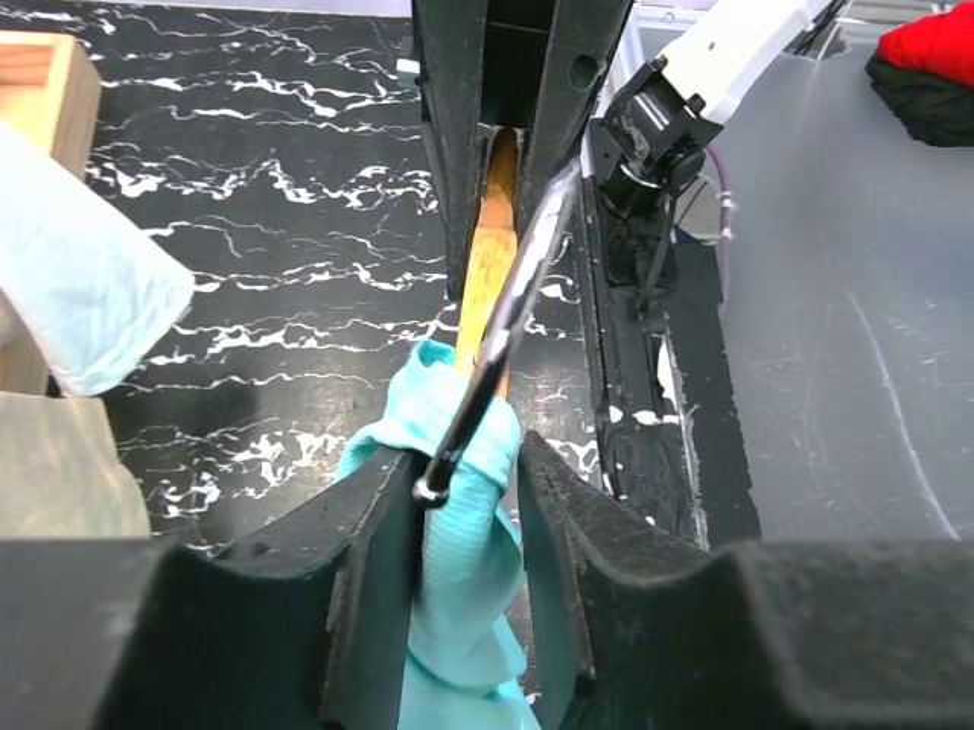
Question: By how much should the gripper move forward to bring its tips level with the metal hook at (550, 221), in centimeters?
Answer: 1.8

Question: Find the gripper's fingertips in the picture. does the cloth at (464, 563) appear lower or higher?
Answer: lower

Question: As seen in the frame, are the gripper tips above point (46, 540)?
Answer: yes

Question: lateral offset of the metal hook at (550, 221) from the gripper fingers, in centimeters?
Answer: right 1.7

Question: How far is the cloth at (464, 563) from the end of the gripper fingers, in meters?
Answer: 0.035

